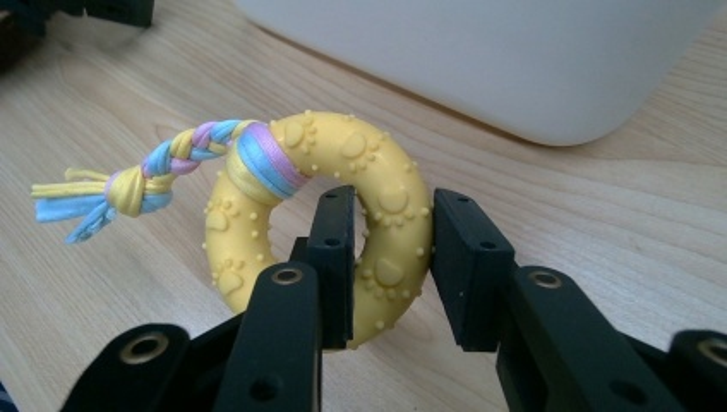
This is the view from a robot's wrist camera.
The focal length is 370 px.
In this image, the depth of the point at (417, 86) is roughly 186 millimeters.
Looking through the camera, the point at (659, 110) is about 175 millimeters away.
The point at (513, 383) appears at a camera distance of 70 millimeters.
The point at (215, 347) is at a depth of 65 millimeters.
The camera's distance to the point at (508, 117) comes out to 166 millimeters.
